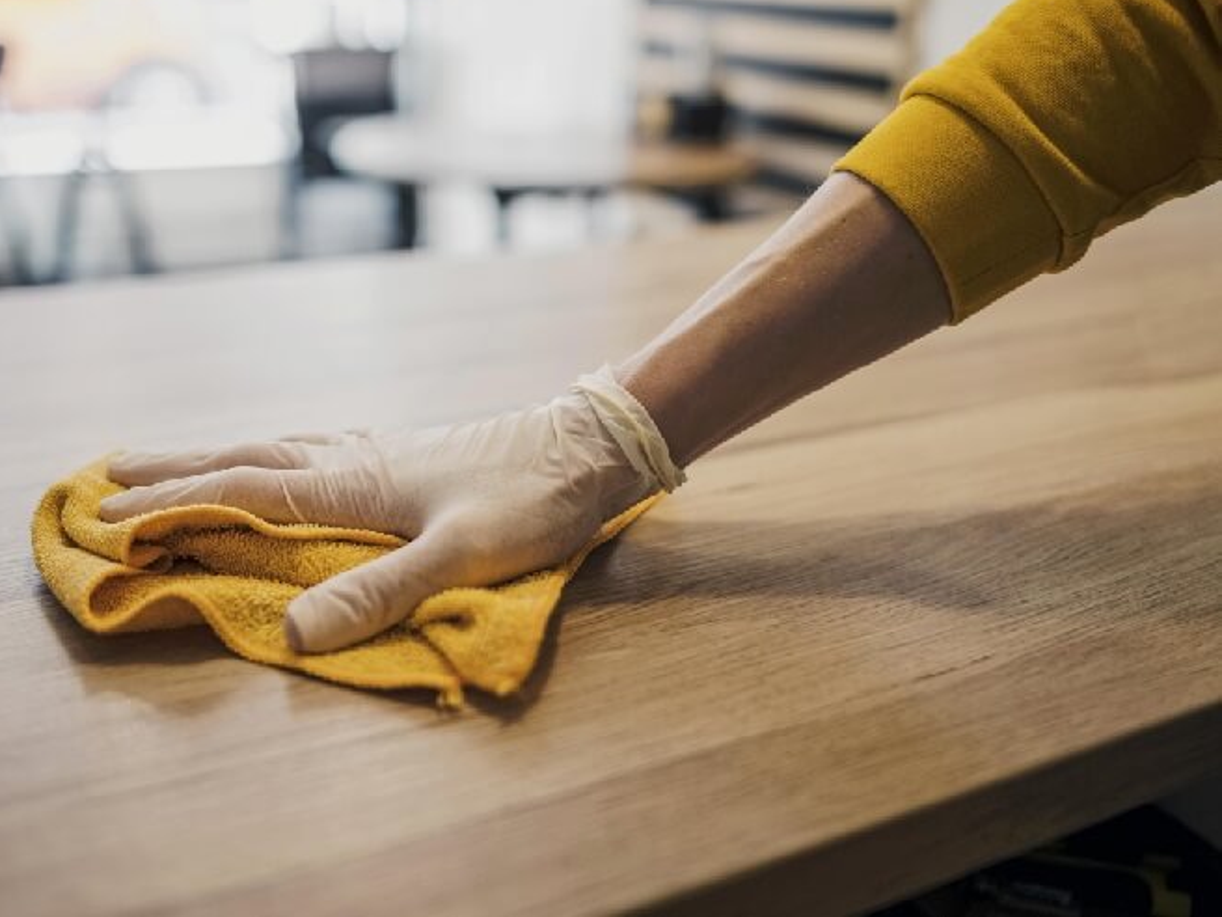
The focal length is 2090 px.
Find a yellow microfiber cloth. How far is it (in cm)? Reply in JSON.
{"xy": [269, 578], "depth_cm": 76.3}
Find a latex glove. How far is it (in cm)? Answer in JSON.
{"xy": [425, 496], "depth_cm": 78.3}
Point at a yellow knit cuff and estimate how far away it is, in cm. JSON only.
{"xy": [960, 200], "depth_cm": 76.7}
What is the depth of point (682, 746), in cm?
67.5
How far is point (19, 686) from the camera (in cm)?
70.1
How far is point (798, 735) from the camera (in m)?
0.68
